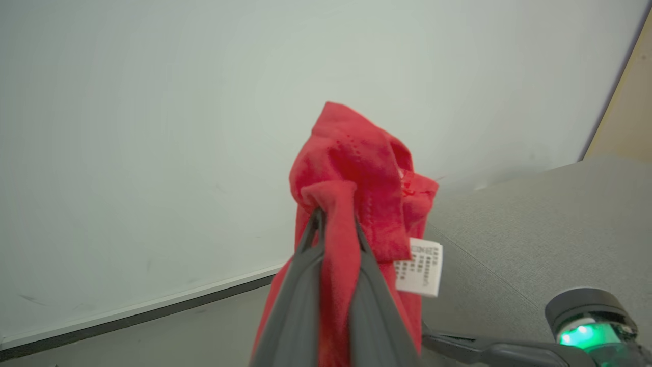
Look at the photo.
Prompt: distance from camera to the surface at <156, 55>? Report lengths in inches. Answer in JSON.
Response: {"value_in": 17.6}

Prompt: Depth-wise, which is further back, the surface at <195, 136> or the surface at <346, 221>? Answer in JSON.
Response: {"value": "surface at <195, 136>"}

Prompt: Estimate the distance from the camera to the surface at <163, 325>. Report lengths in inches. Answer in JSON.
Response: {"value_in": 26.7}

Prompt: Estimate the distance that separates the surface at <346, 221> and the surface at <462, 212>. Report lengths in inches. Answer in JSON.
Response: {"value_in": 22.7}

